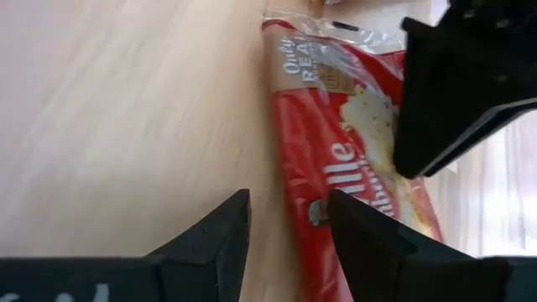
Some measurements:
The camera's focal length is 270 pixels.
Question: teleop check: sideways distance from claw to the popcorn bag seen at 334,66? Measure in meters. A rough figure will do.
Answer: 0.02 m right to line up with the popcorn bag seen at 334,66.

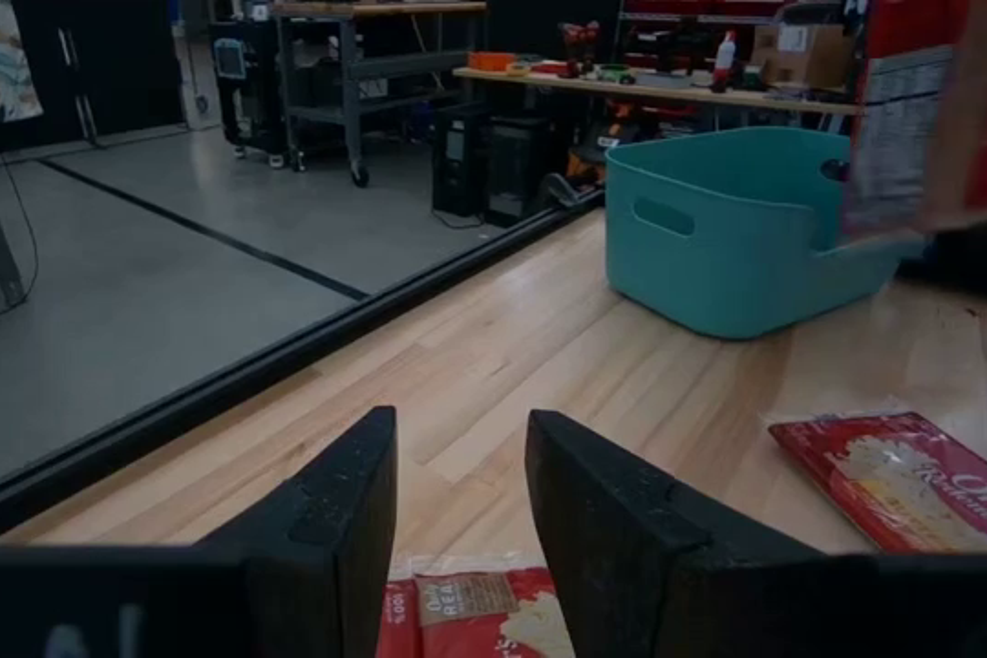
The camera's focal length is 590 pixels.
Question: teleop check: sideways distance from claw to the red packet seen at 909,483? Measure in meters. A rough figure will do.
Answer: 0.25 m right to line up with the red packet seen at 909,483.

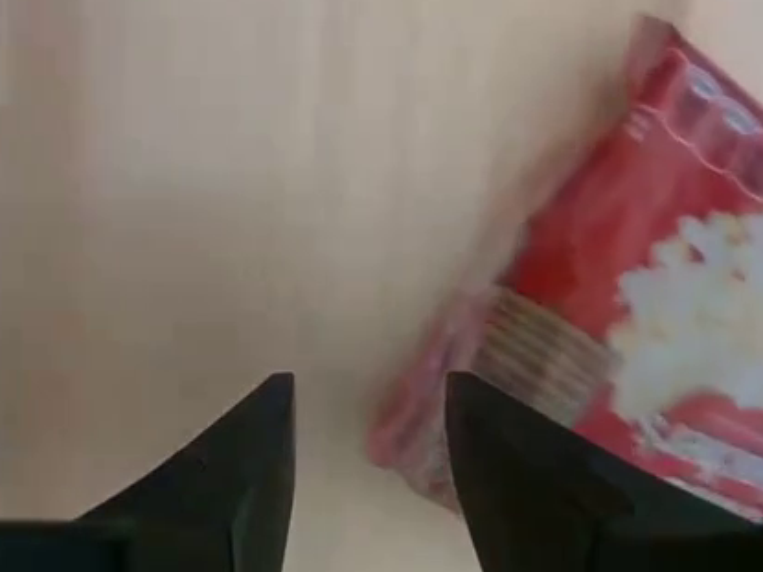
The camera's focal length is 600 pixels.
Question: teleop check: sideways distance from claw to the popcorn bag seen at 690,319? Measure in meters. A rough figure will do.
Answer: 0.06 m right to line up with the popcorn bag seen at 690,319.

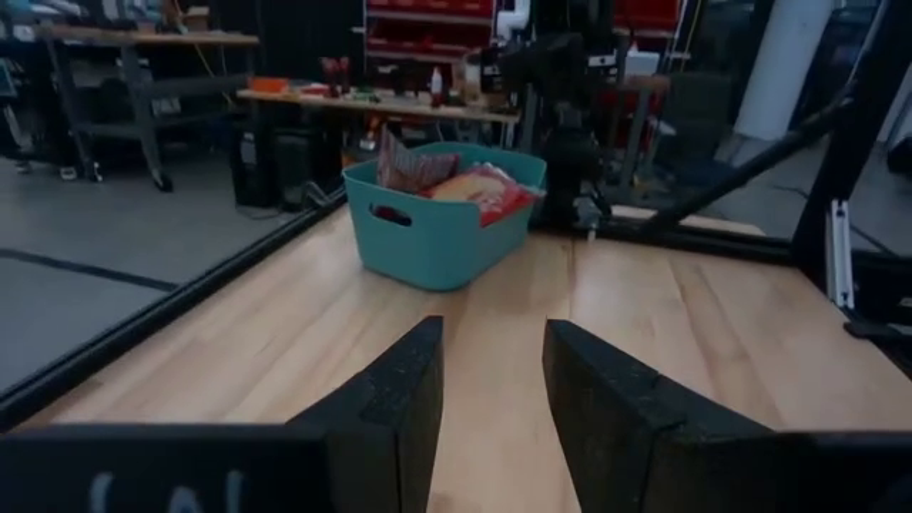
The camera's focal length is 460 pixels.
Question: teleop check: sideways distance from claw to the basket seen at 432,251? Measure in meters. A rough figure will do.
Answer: 0.04 m left to line up with the basket seen at 432,251.

